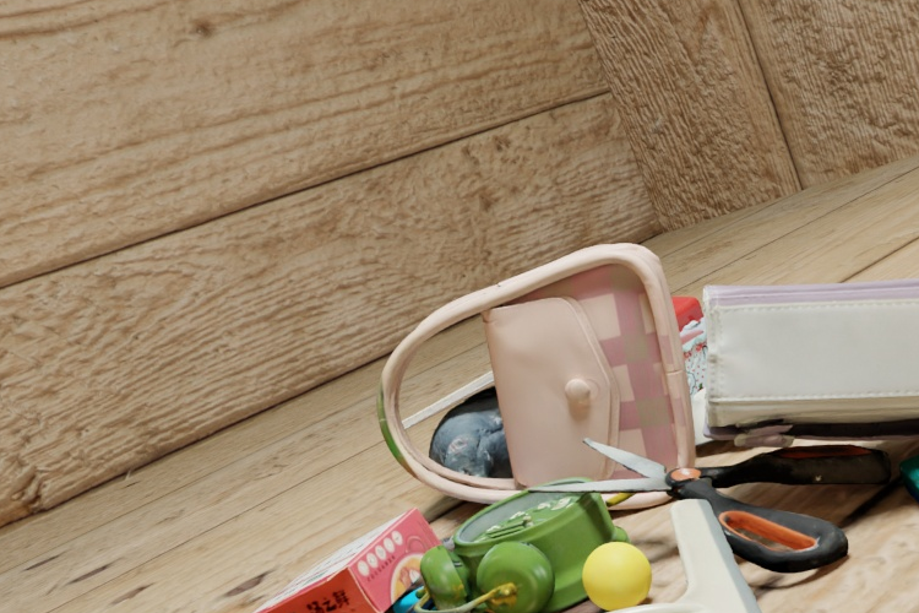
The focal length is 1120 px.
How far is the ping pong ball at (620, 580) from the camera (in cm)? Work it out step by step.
Edge pixels: (581, 577), (652, 577)
Physical size across the line of sight: about 4.1 cm
Apparent size = 652 - 581 = 71 px
Depth = focal length * physical size / apparent size = 1120 * 4.1 / 71 = 64.7 cm
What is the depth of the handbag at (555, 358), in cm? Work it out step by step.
Edge pixels: (379, 408), (684, 350)
Physical size across the line of sight: about 23.5 cm
Apparent size = sqrt((684 - 379)^2 + (408 - 350)^2) = 310 px
Depth = focal length * physical size / apparent size = 1120 * 23.5 / 310 = 84.9 cm
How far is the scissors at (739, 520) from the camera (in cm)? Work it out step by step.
Edge pixels: (534, 490), (891, 472)
Physical size across the line of sight: about 21.9 cm
Apparent size = sqrt((891 - 534)^2 + (490 - 472)^2) = 357 px
Depth = focal length * physical size / apparent size = 1120 * 21.9 / 357 = 68.7 cm
